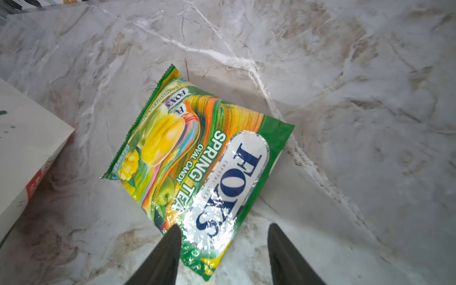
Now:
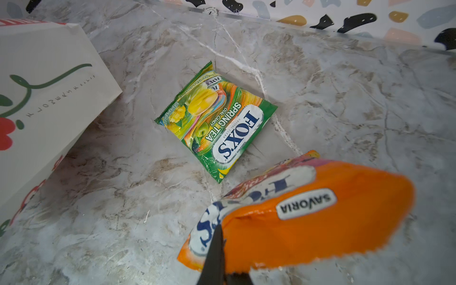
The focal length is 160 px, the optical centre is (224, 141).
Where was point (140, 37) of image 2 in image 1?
[91, 50]
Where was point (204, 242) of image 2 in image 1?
out of view
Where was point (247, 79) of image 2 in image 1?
[236, 79]
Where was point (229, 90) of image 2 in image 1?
[202, 111]
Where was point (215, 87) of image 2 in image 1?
[180, 109]
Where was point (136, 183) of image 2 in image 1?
[96, 272]
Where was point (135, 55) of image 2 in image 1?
[88, 77]
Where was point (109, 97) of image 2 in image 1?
[49, 147]
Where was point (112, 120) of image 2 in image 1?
[66, 174]
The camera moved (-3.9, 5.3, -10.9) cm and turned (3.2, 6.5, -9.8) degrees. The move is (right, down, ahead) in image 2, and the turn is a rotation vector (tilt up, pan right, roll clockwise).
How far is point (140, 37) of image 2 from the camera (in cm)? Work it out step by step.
Same point in image 1: (91, 50)
Lens distortion: small, but non-square pixels can throw off triangulation
Depth ≈ 36.6 cm
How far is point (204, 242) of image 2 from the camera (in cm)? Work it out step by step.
Same point in image 1: out of view, so can't triangulate
Depth ≈ 9.8 cm
